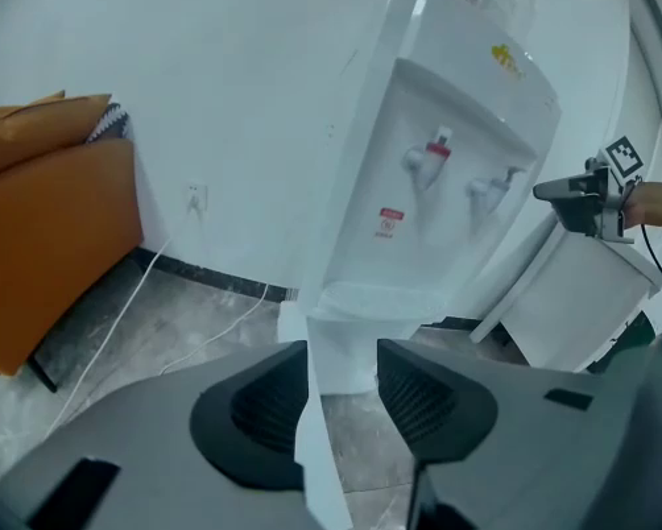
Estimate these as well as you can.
In this picture, how far from the camera is pixel (231, 226)? Measure in mm.

about 598 mm

Under 210 mm from the camera, pixel (367, 269)? Reply YES or NO.

NO

Give the depth of pixel (191, 136) relative to the camera. Measure in mm.

about 428 mm

What's the depth of pixel (466, 315) in this frame? Measure in mm.

about 860 mm

